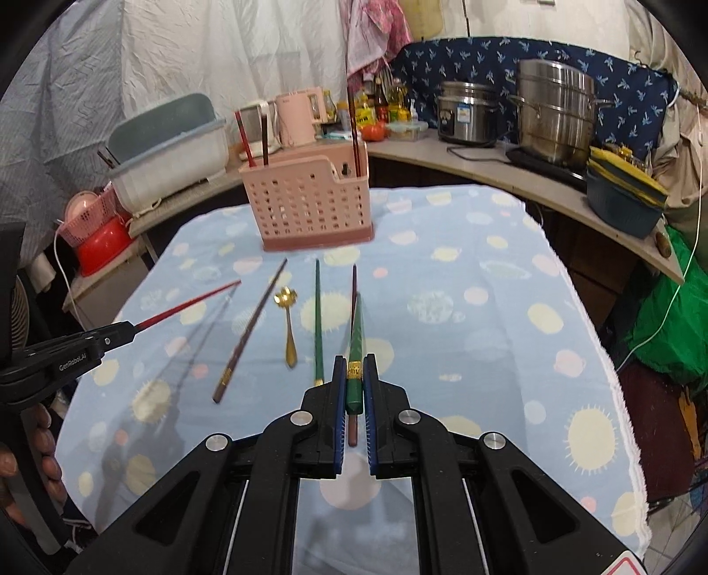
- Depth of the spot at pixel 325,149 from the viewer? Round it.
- 38 cm
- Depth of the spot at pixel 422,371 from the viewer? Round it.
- 24 cm
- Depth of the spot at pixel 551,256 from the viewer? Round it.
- 35 cm
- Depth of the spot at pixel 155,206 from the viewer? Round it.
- 63 cm
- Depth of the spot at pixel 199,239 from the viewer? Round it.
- 51 cm
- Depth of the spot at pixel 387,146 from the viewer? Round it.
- 90 cm
